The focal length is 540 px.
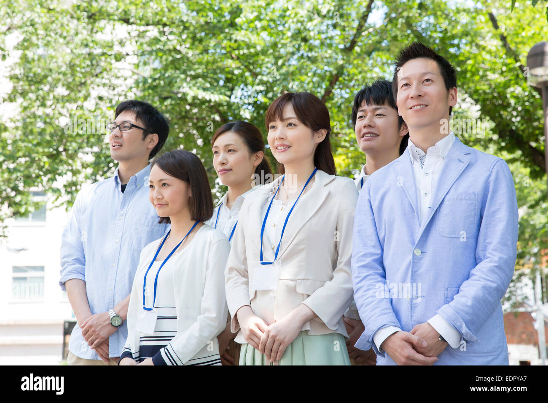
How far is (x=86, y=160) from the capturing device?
9211 mm

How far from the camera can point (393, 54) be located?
837 cm

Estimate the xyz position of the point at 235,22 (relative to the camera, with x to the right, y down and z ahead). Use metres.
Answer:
(-0.66, -3.08, 9.34)

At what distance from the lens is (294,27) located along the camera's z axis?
8.77m

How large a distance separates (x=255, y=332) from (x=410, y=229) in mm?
848

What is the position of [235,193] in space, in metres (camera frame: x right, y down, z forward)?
(-0.26, -0.05, 3.62)

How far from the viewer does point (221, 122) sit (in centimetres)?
858

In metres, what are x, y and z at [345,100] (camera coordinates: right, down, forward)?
(1.15, -1.62, 8.71)

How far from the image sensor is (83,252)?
145 inches

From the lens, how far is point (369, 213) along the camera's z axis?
8.30 ft

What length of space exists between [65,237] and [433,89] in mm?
2609

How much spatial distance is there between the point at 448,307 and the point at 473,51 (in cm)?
926

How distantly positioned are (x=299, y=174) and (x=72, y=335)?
1889 mm

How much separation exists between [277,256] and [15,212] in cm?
795

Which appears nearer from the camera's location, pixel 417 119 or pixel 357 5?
pixel 417 119

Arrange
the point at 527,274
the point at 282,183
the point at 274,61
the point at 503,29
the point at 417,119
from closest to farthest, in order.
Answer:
the point at 417,119
the point at 282,183
the point at 274,61
the point at 503,29
the point at 527,274

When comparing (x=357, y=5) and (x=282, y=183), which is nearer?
(x=282, y=183)

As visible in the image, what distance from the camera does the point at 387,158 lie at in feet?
11.3

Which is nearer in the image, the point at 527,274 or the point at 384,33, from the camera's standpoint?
the point at 384,33

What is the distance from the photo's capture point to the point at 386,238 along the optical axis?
8.04 ft

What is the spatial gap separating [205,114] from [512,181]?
6.78 meters

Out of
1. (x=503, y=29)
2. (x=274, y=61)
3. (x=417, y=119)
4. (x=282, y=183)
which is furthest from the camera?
(x=503, y=29)

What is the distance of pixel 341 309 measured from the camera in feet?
8.33
